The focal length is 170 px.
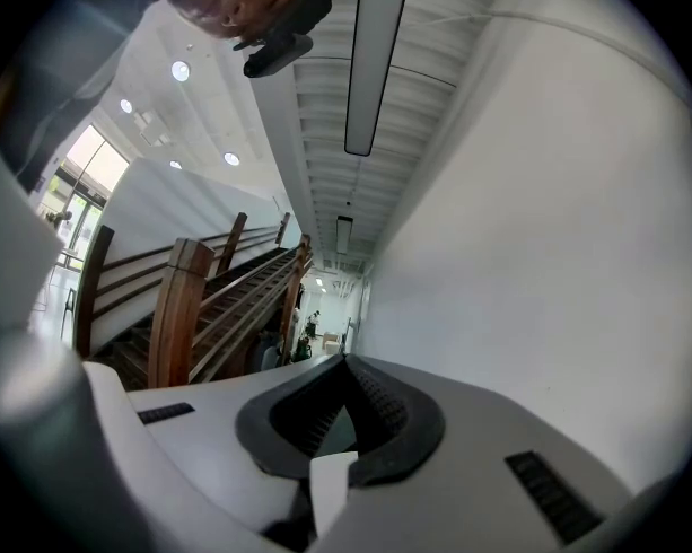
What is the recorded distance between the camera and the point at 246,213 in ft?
10.065

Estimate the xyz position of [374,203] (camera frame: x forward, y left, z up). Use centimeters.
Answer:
(204.3, -35.9, 93.3)

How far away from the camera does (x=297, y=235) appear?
4428 millimetres

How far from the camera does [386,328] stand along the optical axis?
157.3 cm

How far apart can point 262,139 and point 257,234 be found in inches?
90.40

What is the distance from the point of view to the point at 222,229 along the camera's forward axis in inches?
100.72

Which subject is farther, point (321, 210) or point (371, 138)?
point (321, 210)

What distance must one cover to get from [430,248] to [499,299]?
59.6cm

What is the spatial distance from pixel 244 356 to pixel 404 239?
2.149m

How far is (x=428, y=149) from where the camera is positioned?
1096 millimetres

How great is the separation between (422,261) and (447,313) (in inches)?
17.66

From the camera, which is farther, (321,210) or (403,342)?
(321,210)

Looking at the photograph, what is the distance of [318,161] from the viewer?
152.6 centimetres

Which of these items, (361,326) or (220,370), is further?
(361,326)

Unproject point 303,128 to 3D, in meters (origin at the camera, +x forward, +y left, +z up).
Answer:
(1.159, 0.376, 1.283)

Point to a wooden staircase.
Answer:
(200, 306)

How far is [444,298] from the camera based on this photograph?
0.741 metres

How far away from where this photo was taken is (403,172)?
1470mm
